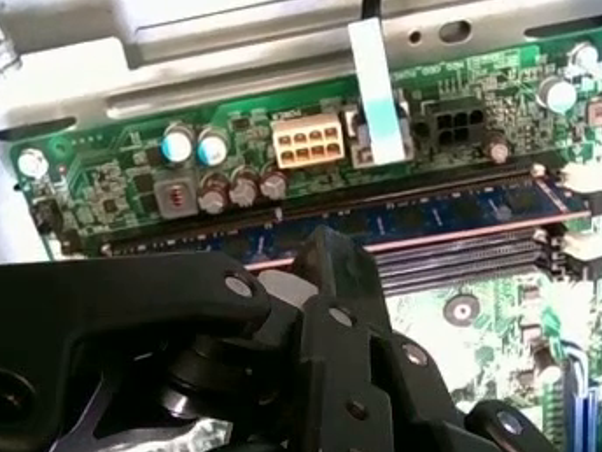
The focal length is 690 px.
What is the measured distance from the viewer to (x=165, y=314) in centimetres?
9.6

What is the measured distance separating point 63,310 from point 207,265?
0.103 ft

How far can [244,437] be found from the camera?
0.347 ft

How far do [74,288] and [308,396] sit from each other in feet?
0.111

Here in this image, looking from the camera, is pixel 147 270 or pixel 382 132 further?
pixel 382 132

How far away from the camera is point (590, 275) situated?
0.201 metres

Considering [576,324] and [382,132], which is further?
[576,324]

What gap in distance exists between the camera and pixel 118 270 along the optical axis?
3.88 inches

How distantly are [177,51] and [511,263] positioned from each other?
119 millimetres

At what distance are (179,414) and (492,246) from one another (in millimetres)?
135

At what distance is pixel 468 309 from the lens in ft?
0.743

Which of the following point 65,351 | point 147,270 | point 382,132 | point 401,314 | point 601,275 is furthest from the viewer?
point 401,314

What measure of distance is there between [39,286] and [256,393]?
38 millimetres

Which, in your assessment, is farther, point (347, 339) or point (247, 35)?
point (247, 35)

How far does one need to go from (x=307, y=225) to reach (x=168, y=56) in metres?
0.064

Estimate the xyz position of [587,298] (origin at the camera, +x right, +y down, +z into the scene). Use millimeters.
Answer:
(95, 24, 226)

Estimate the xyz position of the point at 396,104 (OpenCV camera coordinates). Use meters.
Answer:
(0.025, -0.031, 0.184)

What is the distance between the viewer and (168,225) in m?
0.207

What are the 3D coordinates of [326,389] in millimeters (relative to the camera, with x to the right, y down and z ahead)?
(3, 22, 91)

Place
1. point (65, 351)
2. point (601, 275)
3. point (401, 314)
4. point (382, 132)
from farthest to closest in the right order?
1. point (401, 314)
2. point (601, 275)
3. point (382, 132)
4. point (65, 351)

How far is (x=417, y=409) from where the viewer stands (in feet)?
0.341

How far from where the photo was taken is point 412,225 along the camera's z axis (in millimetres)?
182

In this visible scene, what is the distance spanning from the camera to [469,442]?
9.5cm
